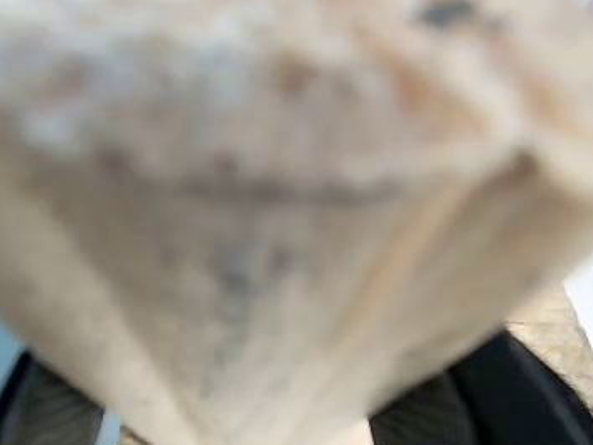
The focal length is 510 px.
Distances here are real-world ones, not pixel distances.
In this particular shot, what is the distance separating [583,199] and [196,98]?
0.123 ft

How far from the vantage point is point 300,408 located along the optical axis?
72 millimetres

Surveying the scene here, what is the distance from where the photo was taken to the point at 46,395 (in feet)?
0.198

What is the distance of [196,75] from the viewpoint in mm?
44

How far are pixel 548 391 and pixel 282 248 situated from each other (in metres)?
0.039

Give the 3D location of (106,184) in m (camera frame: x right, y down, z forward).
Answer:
(-0.016, -0.003, 0.042)

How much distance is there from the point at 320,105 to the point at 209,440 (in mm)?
57

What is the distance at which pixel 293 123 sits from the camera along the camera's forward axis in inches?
1.80

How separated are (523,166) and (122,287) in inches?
1.58

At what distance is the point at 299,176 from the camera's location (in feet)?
0.145

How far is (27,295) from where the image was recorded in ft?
0.171

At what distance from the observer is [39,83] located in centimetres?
4.0

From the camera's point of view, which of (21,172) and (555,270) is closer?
(21,172)

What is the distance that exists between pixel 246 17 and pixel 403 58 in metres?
0.015

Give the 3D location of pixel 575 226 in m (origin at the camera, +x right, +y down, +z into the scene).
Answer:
(0.027, 0.000, 0.055)

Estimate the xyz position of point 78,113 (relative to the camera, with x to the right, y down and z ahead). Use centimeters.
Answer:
(-1.8, -0.9, 4.1)

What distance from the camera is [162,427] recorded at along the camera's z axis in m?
0.076

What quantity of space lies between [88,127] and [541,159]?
40mm

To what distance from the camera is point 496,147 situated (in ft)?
0.160
